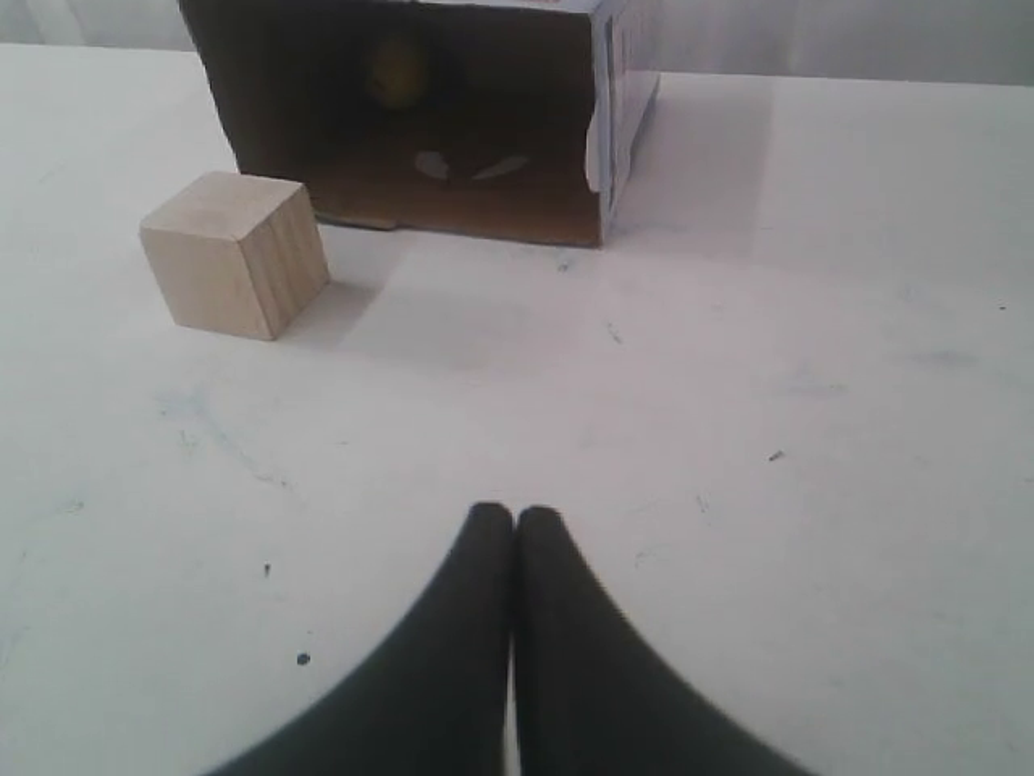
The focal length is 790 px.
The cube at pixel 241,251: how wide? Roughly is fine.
Looks like 9 cm.
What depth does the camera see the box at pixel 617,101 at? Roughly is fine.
46 cm or so.
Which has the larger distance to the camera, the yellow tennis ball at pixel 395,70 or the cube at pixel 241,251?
The yellow tennis ball is further away.
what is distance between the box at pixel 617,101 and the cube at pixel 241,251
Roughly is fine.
Just about 22 cm.
